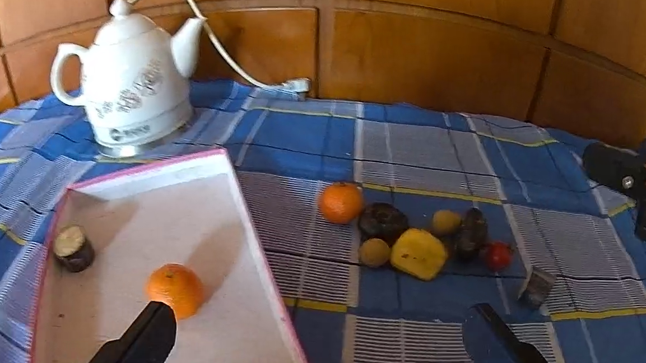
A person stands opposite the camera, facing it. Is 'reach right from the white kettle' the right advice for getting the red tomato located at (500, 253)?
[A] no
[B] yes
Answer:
[A]
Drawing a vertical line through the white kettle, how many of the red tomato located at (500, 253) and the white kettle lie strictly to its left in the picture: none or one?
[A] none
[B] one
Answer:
[A]
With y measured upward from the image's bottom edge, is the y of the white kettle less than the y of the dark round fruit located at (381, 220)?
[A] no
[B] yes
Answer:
[A]
